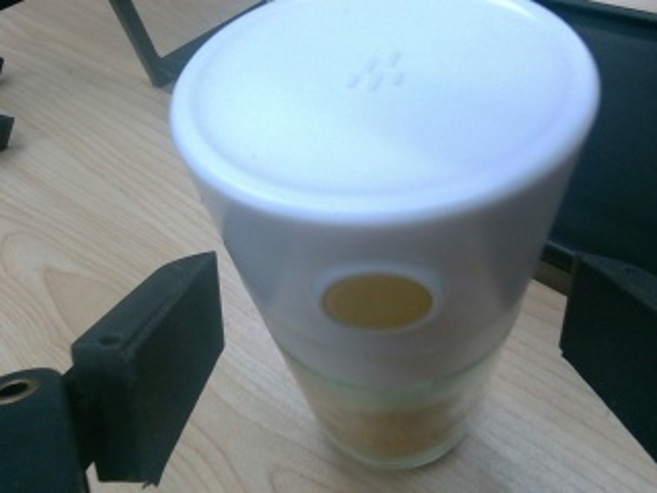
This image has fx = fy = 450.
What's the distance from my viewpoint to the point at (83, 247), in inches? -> 6.8 in.
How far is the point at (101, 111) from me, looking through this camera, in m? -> I'd say 0.232 m.
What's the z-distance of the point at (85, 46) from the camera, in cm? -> It's 28.5 cm away.
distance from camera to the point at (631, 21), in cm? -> Estimated at 20.6 cm.
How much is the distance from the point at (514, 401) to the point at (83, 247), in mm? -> Roughly 157 mm in a straight line.
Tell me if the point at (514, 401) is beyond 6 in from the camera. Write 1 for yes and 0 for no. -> 0
